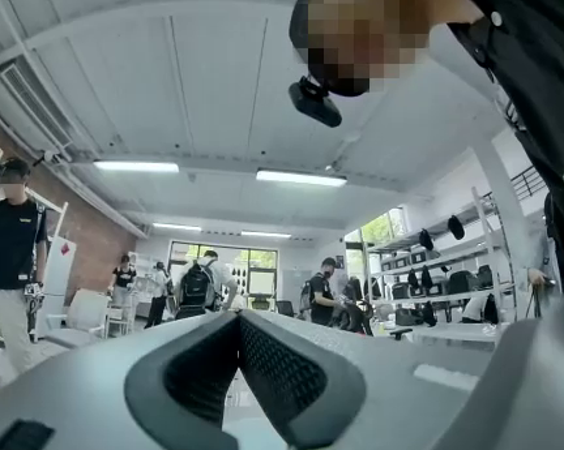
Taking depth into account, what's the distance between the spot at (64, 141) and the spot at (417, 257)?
17.4 ft.
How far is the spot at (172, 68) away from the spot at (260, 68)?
2.8 ft.
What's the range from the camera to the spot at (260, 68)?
4.9 ft.
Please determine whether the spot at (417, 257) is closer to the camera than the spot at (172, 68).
No.
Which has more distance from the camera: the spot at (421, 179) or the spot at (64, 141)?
The spot at (421, 179).
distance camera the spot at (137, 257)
16.6 ft.
